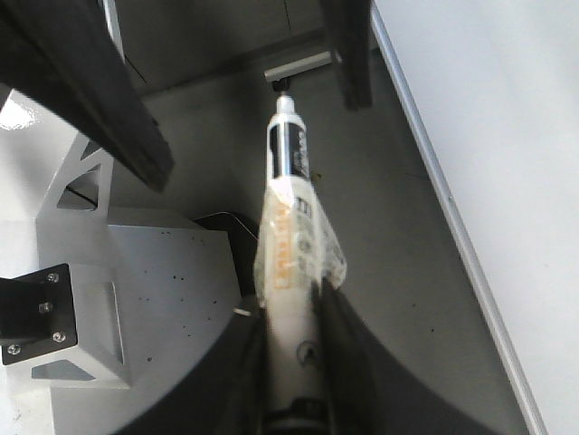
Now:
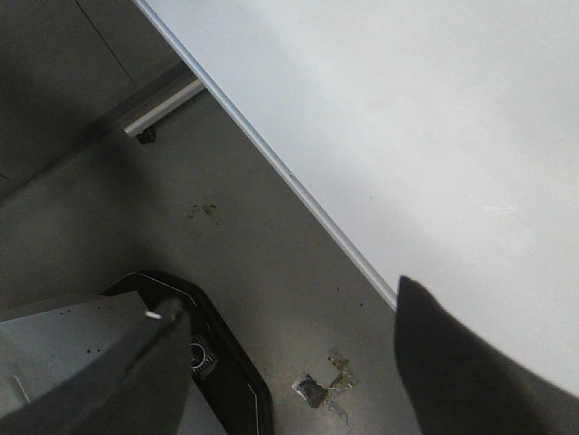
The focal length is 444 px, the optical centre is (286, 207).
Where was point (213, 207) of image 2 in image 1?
[319, 176]
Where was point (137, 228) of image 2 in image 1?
[241, 170]
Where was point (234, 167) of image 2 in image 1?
[354, 144]
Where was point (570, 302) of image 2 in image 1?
out of view
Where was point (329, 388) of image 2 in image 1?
hidden
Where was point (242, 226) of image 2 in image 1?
[341, 205]
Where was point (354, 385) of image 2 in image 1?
hidden
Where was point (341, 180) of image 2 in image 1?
[514, 232]
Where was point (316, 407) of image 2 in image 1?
hidden
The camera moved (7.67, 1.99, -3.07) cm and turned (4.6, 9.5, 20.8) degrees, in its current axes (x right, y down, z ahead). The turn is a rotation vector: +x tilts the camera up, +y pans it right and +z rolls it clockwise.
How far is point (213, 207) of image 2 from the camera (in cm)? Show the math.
In image 1: (319, 176)
Lens distortion: small
Corrected for the turn = (319, 176) rotated by (-4.6, -9.5, -20.8) degrees = (240, 215)
Shift in x = 240 - 213 = 27 px
Pixels from centre = 240 - 286 = -46 px
Depth = (focal length · move right - pixels from centre · move ahead) / shift = (444 · 7.67 - (-46) · (-3.07)) / 27 = (3405.48 - 141.22) / 27 = 3264.26 / 27 = 120.9 cm
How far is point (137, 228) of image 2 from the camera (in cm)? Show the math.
In image 1: (241, 170)
Lens distortion: small
Corrected for the turn = (241, 170) rotated by (-4.6, -9.5, -20.8) degrees = (162, 237)
Shift in x = 162 - 137 = 25 px
Pixels from centre = 162 - 286 = -124 px
Depth = (focal length · move right - pixels from centre · move ahead) / shift = (444 · 7.67 - (-124) · (-3.07)) / 25 = (3405.48 - 380.68) / 25 = 3024.8 / 25 = 121.0 cm
